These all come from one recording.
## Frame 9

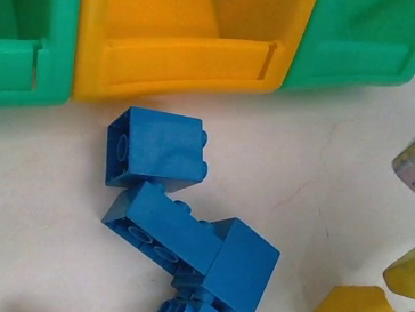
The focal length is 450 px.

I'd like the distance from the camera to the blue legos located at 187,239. 20.2 centimeters.
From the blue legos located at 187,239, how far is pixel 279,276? 8.6 centimeters.
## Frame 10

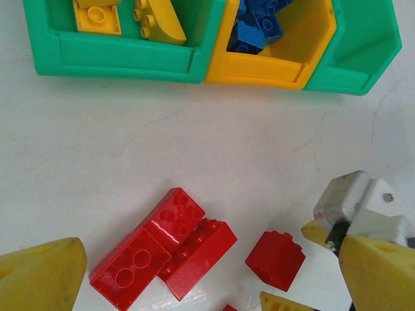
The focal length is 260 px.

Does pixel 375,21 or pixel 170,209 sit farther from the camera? Pixel 375,21.
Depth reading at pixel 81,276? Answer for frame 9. 20.3 centimeters.
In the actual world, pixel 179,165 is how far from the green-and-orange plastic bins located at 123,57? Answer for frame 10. 9.8 centimeters.
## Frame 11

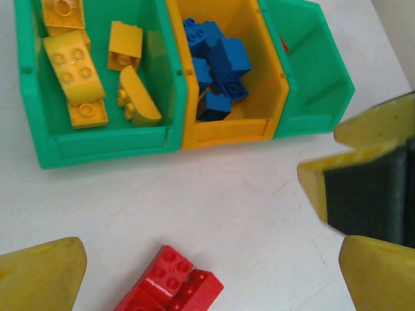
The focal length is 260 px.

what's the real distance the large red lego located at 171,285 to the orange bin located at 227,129 15.8 centimeters.
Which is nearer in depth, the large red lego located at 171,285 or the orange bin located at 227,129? The large red lego.
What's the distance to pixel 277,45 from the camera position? 29.1 centimeters.
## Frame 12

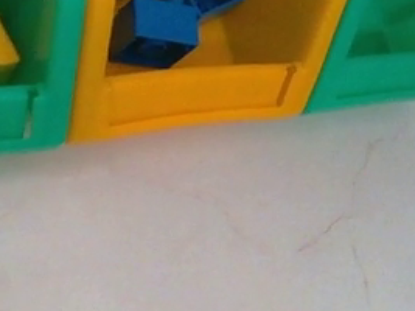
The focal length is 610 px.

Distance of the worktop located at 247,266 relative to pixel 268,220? 2.7 centimeters.
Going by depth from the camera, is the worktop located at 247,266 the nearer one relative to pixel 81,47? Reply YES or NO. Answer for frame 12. NO.
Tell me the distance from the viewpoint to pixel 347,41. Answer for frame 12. 28.2 centimeters.
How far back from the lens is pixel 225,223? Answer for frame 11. 28.4 centimeters.
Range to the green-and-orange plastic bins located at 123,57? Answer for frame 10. 17.7 centimeters.
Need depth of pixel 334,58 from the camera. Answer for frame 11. 34.4 centimeters.
